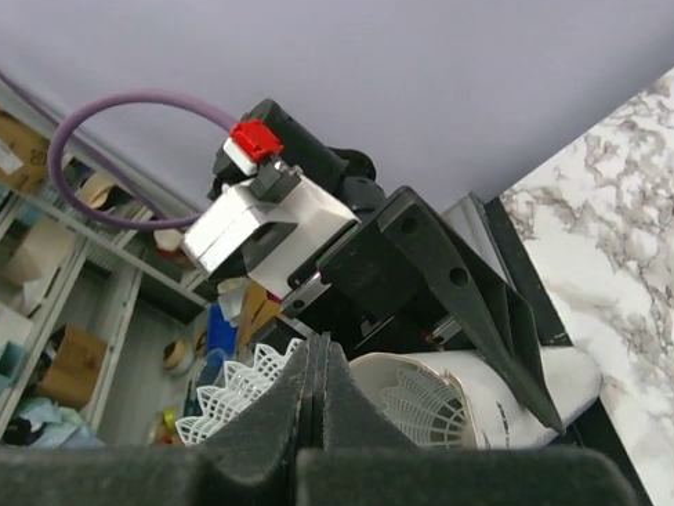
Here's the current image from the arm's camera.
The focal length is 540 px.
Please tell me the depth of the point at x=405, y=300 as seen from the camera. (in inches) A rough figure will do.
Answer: 11
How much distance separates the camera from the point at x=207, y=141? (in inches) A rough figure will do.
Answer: 28
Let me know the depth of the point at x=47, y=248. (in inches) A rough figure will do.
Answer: 96
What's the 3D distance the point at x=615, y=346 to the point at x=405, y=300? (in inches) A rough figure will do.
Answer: 13
